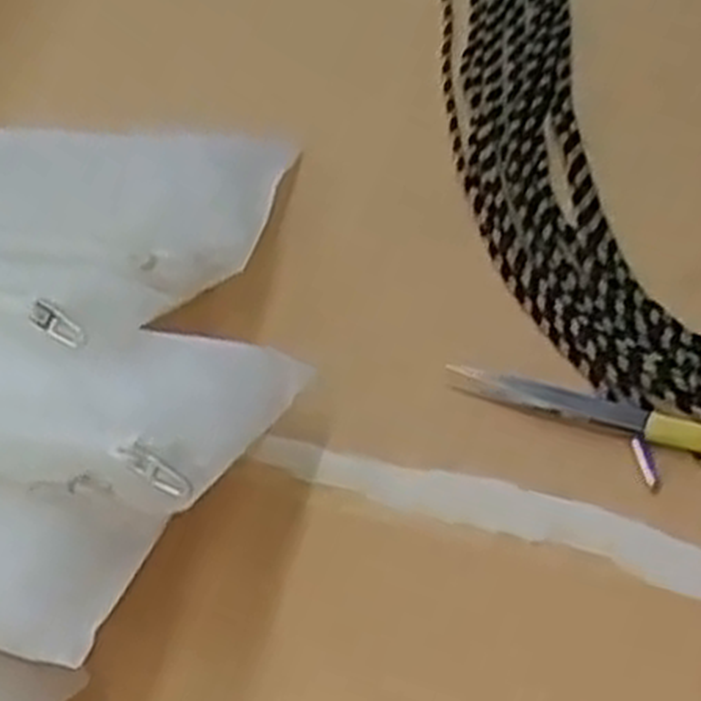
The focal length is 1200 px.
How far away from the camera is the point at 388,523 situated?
1.633 feet

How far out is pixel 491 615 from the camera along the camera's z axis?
0.474m

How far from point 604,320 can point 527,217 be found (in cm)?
7.0

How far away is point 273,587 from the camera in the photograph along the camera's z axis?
49.0 centimetres

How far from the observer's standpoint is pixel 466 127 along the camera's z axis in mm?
627

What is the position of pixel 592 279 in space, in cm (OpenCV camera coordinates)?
(11.2, -3.2, 56.0)

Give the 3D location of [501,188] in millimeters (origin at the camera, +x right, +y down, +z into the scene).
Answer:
(74, -78, 600)

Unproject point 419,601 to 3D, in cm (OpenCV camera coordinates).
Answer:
(2.8, 10.3, 48.1)

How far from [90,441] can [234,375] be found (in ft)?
0.231

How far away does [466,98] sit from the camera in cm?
64.7

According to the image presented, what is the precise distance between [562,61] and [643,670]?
0.341 m

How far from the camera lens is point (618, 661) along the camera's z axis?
1.489 feet

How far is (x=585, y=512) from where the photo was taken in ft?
1.600

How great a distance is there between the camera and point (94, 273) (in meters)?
0.517

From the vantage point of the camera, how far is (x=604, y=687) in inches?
17.71
